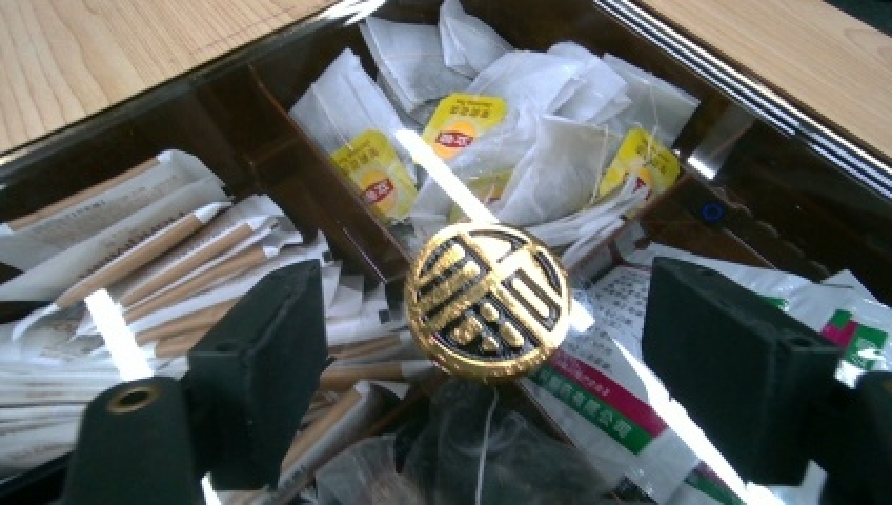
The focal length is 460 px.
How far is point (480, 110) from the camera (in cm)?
15.9
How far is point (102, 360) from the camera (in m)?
0.12
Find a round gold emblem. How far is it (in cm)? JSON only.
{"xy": [484, 301], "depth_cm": 8.8}
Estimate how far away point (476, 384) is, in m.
0.11
